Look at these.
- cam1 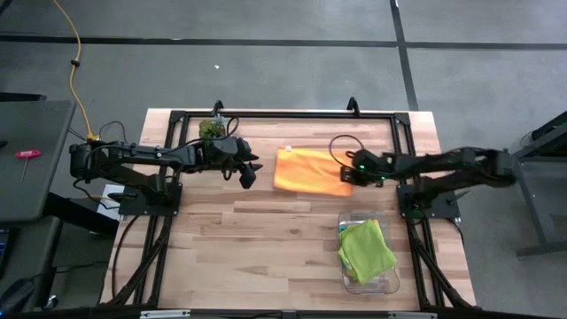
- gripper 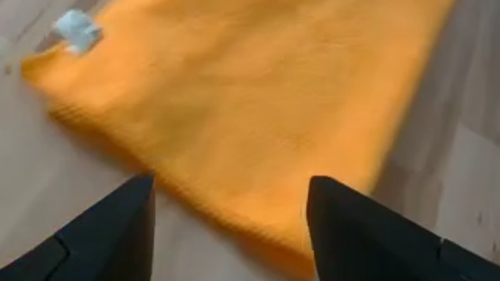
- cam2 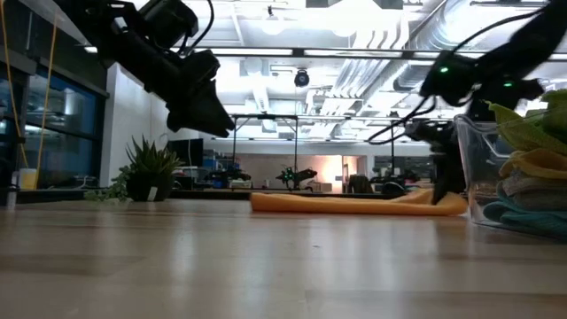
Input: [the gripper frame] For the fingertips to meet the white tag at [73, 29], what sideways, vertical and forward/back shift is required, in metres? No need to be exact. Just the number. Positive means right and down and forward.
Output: (-0.08, -0.01, 0.17)
